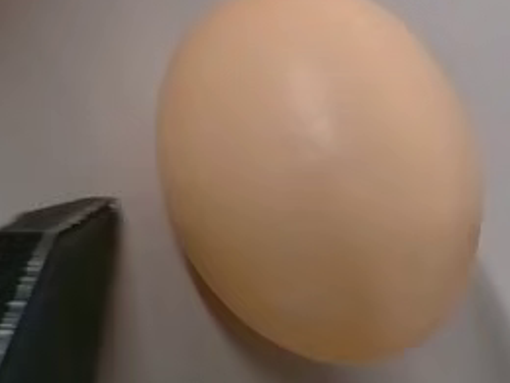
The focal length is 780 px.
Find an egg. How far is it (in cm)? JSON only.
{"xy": [320, 152], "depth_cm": 9.0}
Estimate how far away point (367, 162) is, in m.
0.091
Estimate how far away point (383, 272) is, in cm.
9.2
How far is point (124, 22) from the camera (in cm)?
11.7
